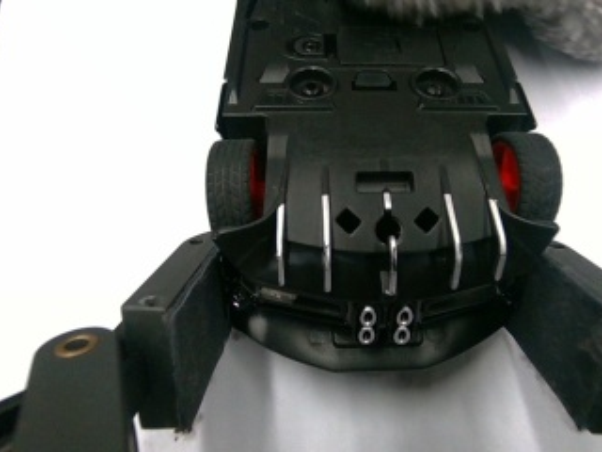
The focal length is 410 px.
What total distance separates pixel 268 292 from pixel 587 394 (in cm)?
5.6

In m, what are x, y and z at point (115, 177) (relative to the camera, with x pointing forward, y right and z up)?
(0.123, -0.054, 0.014)

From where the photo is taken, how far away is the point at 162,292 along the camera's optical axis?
0.214ft

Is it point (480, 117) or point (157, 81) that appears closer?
point (480, 117)

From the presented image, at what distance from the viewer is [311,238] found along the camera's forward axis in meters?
0.065

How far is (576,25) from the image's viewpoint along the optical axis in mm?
120

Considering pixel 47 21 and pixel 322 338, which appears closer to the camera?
pixel 322 338

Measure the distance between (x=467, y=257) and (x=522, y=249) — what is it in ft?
0.040

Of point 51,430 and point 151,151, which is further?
point 151,151

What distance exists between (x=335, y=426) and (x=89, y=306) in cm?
6.9

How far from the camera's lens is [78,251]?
11.4cm

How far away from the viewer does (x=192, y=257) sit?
7.8 centimetres

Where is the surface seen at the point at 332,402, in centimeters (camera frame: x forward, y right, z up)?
(9.6, 0.7, -4.2)

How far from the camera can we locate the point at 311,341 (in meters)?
0.076

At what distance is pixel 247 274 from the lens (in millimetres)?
72

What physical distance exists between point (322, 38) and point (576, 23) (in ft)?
0.288

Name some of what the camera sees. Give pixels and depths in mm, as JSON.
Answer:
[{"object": "car", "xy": [373, 85], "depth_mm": 82}, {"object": "cloth", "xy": [580, 29], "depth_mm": 121}]

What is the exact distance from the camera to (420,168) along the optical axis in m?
0.071
